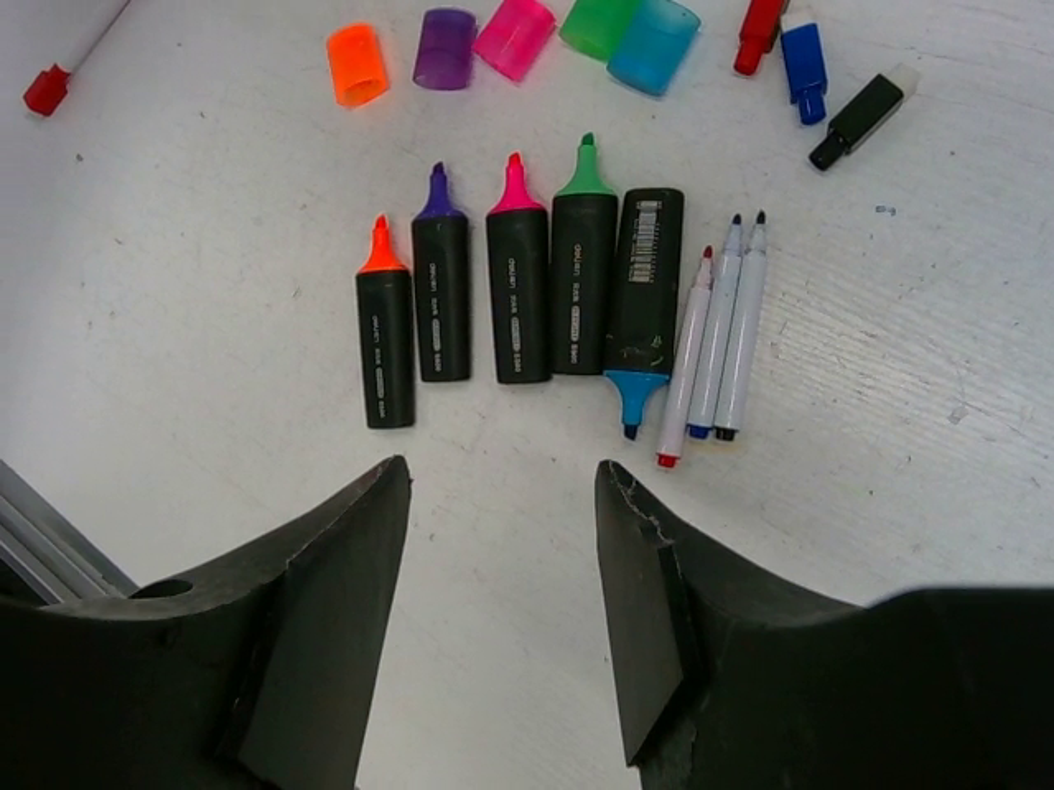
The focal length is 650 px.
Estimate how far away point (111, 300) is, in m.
0.389
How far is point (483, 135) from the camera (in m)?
0.293
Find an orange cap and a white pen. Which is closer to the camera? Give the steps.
Orange cap: pixel (356, 61), depth ~ 30.5 cm
White pen: pixel (676, 420), depth ~ 25.2 cm
Depths: 25.2 < 30.5
Closer: white pen
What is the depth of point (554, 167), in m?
0.280
